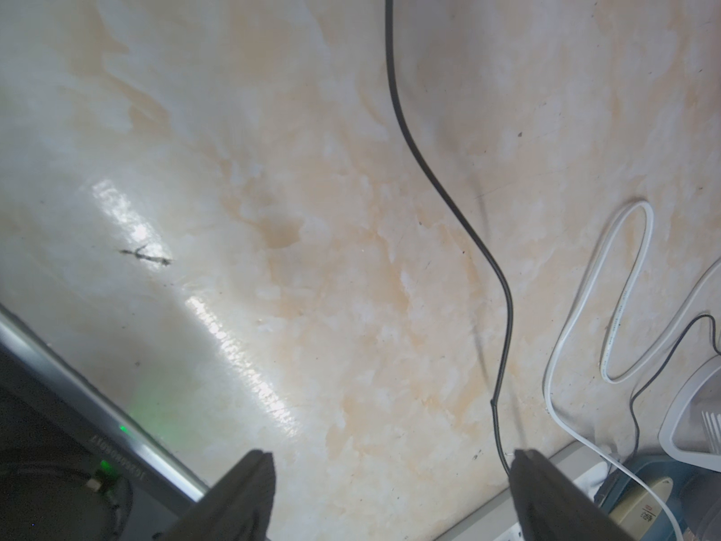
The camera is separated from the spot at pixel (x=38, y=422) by 5 inches.
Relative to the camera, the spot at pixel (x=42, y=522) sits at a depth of 5 inches.
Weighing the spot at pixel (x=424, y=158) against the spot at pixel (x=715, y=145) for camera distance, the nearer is the spot at pixel (x=424, y=158).
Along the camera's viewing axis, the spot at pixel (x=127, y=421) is 6 inches out.
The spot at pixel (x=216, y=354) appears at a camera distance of 6 inches.
